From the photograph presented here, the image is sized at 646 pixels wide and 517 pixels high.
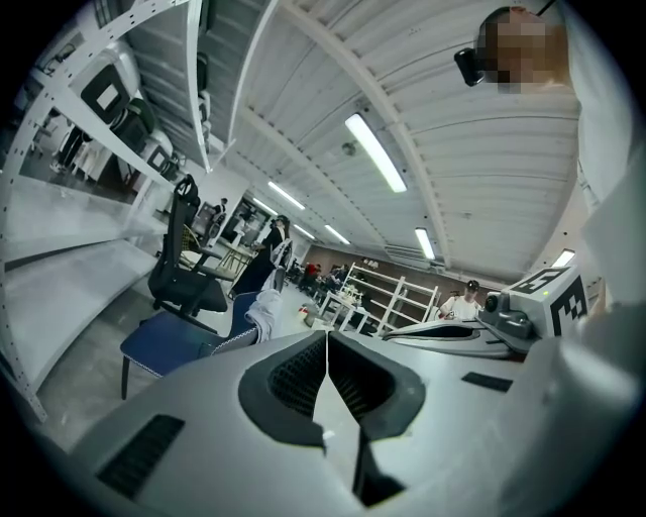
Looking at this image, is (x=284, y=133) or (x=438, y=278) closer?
(x=284, y=133)

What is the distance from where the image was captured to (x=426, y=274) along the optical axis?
4020 mm

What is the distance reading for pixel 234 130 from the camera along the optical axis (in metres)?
2.558

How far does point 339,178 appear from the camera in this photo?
294.2 centimetres

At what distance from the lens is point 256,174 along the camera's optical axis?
4118 mm

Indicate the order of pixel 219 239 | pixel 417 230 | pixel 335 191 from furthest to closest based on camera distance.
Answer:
pixel 219 239 → pixel 335 191 → pixel 417 230

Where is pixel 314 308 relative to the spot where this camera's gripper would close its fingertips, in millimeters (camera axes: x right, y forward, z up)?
(-218, 2949, -1027)

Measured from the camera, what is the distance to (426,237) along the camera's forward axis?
2.607 m

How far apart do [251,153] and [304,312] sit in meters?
4.116

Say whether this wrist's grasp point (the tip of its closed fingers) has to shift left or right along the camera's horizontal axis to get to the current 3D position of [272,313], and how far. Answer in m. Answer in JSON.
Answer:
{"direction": "left", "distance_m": 0.175}

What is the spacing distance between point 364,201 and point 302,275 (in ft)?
9.234

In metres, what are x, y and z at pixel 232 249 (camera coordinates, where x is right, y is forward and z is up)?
(-1.575, 2.386, 0.112)

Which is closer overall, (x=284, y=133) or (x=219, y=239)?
(x=284, y=133)

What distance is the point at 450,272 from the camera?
353.4 cm

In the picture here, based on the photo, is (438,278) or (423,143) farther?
(438,278)

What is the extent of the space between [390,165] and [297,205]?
3.030 m

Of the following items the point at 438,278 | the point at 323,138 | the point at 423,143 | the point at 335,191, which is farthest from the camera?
the point at 438,278

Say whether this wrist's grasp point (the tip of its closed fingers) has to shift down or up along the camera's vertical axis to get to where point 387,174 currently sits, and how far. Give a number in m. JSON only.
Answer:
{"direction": "up", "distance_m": 1.125}

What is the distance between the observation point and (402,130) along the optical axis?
1.290 meters

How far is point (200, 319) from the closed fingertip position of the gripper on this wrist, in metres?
1.819

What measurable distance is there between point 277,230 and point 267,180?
3072 millimetres

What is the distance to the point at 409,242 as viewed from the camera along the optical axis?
394.7 cm

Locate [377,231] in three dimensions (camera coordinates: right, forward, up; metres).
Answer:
(1.540, 4.314, 0.727)

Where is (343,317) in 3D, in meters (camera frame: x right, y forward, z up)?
(0.463, 3.527, -1.483)

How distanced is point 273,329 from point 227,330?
139.8 cm

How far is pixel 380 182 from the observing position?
8.138 feet

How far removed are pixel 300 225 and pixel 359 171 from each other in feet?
8.822
